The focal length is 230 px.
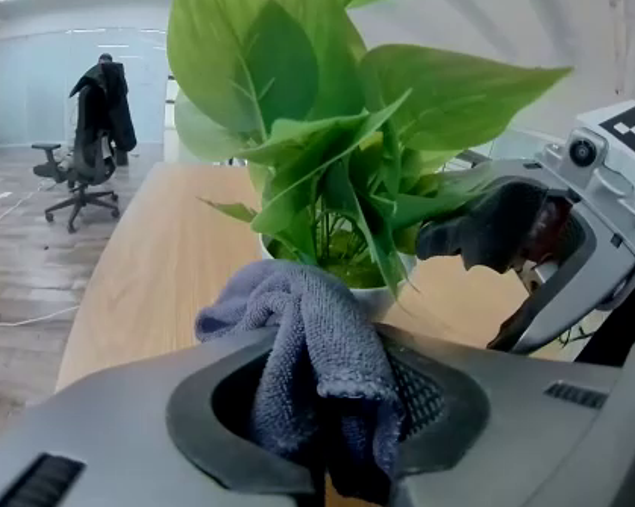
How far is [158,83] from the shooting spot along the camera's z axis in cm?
314.0

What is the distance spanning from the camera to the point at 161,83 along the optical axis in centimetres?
317.1

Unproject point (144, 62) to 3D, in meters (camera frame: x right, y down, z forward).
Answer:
(-3.336, -3.453, 2.780)

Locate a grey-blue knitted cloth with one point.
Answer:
(311, 350)

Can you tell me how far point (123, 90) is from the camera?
104.7cm

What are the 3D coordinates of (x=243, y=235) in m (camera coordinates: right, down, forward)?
(-0.121, -0.028, 0.362)

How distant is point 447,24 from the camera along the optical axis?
9.147ft

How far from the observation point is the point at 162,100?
11.026ft

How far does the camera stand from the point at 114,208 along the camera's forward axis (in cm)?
155.0

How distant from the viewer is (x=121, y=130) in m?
1.195

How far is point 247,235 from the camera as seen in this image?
36.5 cm
